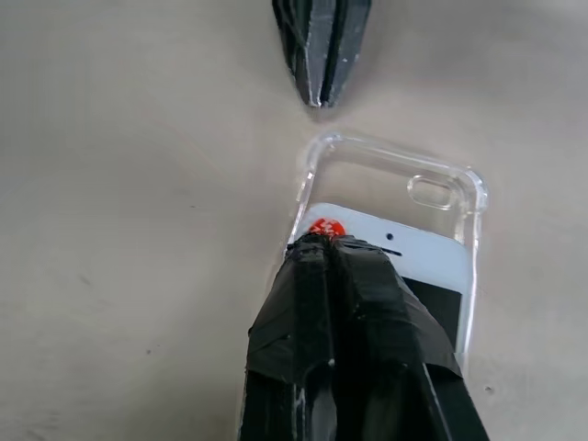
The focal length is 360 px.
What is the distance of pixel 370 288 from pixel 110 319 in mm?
65

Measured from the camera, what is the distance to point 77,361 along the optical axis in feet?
0.286

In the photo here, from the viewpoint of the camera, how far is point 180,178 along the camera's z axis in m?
0.099

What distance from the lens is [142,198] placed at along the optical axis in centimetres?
9.7

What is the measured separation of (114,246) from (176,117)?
0.040 meters

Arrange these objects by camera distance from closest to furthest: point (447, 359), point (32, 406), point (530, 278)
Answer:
point (447, 359) → point (32, 406) → point (530, 278)

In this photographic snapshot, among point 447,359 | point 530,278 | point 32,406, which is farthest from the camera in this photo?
point 530,278

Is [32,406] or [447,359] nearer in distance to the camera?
[447,359]

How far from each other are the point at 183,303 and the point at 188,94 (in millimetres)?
59

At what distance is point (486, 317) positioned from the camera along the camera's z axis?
10.4 centimetres

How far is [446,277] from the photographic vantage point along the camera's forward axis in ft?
0.321

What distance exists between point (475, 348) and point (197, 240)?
0.271 ft

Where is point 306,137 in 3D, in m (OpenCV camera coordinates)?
(0.005, -0.025, 0.107)

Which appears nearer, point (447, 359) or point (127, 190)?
point (447, 359)

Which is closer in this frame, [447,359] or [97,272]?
[447,359]

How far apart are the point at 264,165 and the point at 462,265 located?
0.062 m

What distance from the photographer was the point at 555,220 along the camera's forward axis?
0.112 metres

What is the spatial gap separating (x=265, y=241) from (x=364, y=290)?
0.136 ft

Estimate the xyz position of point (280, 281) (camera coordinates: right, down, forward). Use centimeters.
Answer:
(-0.2, 1.3, 8.0)

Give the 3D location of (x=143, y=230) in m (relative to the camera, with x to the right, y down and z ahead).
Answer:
(-0.038, 0.002, 0.095)

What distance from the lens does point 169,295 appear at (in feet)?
0.304

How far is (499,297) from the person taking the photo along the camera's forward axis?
105 mm

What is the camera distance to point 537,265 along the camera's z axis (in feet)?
0.354
